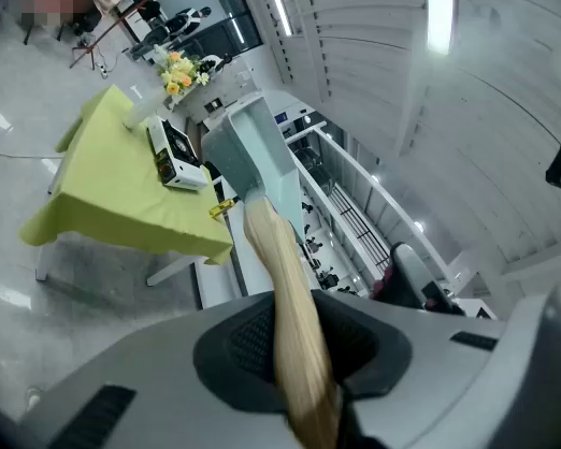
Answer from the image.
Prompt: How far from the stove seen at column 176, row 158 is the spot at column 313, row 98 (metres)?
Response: The 3D distance between the spot at column 313, row 98 and the stove seen at column 176, row 158 comes to 3.58m.

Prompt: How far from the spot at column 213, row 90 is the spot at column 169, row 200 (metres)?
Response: The 3D distance between the spot at column 169, row 200 and the spot at column 213, row 90 comes to 3.95m.

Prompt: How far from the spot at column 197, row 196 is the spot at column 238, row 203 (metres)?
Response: The 3D distance between the spot at column 238, row 203 and the spot at column 197, row 196 comes to 1.04m.

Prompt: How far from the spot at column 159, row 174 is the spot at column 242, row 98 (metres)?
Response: The 3D distance between the spot at column 242, row 98 and the spot at column 159, row 174 comes to 4.03m.

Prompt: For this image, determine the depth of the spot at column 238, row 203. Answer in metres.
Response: The spot at column 238, row 203 has a depth from the camera of 1.81m.

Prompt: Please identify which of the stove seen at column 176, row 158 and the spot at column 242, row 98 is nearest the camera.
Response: The nearer to the camera, of the stove seen at column 176, row 158 and the spot at column 242, row 98, is the stove seen at column 176, row 158.

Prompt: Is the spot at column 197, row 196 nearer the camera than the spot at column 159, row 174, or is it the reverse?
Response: Between the spot at column 197, row 196 and the spot at column 159, row 174, the lens is nearest to the spot at column 159, row 174.

